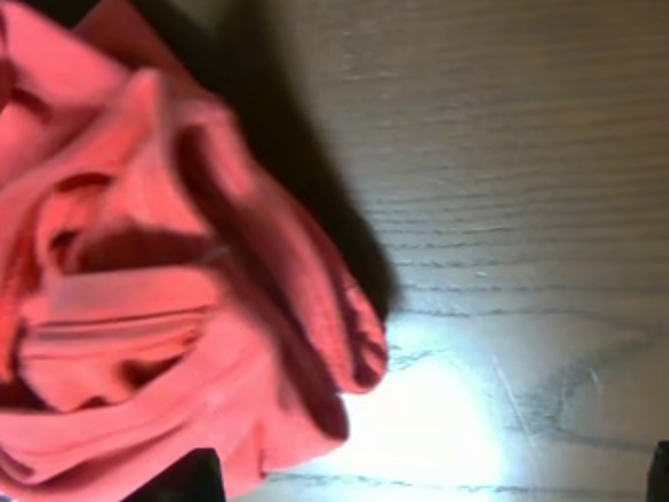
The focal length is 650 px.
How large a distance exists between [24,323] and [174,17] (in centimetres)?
11.4

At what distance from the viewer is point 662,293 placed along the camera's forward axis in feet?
0.74

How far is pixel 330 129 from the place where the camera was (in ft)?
0.78

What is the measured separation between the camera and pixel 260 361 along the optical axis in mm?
208

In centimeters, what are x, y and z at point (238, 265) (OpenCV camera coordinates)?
(-2.9, 0.5, 21.5)

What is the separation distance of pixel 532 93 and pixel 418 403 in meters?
0.13

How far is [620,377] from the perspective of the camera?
239mm

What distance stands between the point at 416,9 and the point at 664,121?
0.308 ft

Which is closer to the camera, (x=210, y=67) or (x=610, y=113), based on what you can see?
(x=610, y=113)

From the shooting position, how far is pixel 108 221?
8.44 inches

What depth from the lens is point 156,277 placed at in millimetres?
207

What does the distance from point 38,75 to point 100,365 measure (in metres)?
0.09

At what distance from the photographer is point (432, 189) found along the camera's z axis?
23.5 cm

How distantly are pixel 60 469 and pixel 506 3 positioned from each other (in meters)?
0.21

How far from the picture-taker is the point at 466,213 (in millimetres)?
235

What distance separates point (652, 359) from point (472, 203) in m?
0.09

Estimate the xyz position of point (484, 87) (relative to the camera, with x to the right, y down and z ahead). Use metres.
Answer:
(0.053, -0.057, 0.221)

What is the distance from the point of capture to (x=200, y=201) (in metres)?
0.22

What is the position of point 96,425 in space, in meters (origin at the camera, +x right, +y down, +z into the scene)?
(-0.074, 0.055, 0.218)

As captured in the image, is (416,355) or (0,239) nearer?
(0,239)

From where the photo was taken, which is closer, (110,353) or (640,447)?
(110,353)
